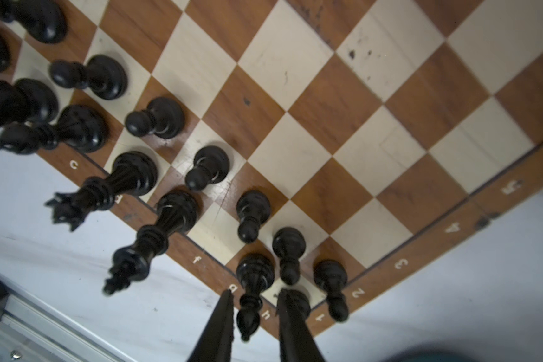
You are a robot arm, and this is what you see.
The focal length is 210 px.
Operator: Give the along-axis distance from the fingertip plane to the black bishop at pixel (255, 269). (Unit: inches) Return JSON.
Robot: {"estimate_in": 0.5}
